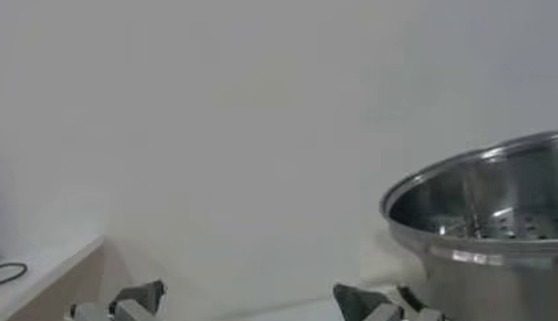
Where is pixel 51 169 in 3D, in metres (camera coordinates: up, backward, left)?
(-0.016, -0.738, 0.404)

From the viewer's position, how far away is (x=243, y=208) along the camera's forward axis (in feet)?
2.404

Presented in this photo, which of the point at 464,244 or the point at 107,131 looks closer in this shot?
the point at 464,244

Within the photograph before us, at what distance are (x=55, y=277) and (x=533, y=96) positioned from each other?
73.4 centimetres

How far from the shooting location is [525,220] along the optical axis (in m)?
0.460

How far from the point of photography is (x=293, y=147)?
71.8 centimetres

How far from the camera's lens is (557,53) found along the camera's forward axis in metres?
0.666

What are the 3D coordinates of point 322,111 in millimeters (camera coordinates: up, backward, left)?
(77, -709, -67)

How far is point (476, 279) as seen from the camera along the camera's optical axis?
28.8 centimetres

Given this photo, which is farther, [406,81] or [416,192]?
[406,81]

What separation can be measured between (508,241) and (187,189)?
1.804 ft

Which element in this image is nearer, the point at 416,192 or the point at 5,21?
the point at 416,192

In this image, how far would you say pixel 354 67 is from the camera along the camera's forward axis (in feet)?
2.293

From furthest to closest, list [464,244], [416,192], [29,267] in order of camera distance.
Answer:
[29,267]
[416,192]
[464,244]

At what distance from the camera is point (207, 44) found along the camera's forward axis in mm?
706

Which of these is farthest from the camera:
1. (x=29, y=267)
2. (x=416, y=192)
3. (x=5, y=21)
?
(x=5, y=21)

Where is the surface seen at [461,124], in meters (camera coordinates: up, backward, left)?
(0.053, -0.697, -0.273)

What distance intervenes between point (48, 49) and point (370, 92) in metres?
0.539

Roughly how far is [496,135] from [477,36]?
147 millimetres

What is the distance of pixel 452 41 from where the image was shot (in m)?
0.683

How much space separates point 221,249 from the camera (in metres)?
0.742

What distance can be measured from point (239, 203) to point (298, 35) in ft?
0.934

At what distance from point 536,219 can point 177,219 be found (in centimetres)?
51.4
